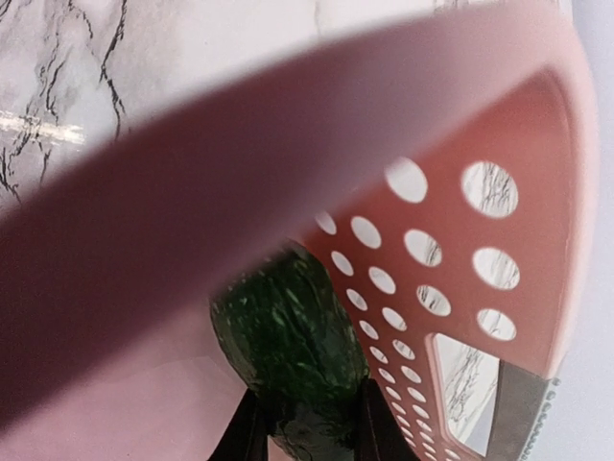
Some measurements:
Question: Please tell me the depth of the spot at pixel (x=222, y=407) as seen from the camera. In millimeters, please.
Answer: 106 mm

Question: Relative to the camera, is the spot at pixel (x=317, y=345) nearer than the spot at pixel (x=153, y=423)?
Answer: Yes

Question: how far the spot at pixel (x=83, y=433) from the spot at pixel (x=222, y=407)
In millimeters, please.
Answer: 52 mm

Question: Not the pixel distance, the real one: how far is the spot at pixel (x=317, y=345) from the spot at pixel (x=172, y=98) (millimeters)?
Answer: 70 mm

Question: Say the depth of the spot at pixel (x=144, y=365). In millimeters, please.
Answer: 87 mm

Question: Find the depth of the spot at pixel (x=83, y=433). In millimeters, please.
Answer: 80 mm

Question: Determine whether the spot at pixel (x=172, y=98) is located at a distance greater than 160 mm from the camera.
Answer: No

